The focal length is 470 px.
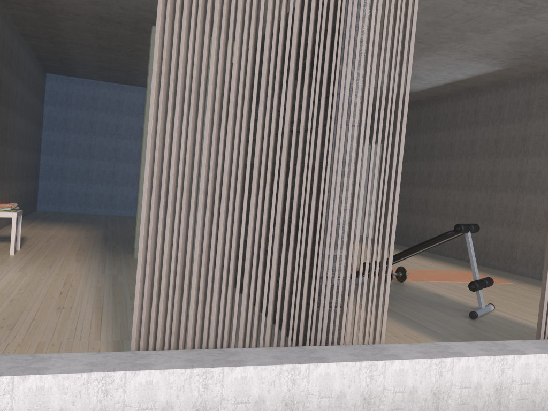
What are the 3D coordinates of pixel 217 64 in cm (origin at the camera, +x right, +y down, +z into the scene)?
(-22, -55, 184)

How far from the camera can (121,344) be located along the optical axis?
8.35 ft

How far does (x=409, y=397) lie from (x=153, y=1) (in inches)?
184

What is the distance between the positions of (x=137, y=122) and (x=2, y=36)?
4.38 m

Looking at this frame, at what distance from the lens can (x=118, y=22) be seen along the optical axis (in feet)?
19.3

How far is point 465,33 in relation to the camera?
17.1 ft

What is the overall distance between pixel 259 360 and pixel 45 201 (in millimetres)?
9133

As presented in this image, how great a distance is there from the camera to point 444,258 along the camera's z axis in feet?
25.4

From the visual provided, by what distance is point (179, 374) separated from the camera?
164 cm

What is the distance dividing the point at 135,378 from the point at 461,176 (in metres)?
7.15

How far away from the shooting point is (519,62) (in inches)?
239

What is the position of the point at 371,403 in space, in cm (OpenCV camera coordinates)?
(39, 79, 190)

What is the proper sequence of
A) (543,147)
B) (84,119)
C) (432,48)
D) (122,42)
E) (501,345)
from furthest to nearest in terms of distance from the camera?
(84,119), (122,42), (543,147), (432,48), (501,345)

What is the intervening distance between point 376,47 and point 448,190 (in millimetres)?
6484

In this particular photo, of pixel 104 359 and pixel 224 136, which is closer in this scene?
pixel 104 359

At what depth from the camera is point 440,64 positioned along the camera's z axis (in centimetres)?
644

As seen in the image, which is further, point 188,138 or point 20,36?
point 20,36

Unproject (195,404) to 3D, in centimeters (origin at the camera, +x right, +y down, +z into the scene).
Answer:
(-27, 70, 166)

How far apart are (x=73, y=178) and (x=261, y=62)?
23.6 feet

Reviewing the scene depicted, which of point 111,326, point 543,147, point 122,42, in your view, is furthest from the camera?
point 122,42

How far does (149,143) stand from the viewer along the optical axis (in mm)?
1753

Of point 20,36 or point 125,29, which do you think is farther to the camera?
point 20,36

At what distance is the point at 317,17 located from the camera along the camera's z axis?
284 centimetres
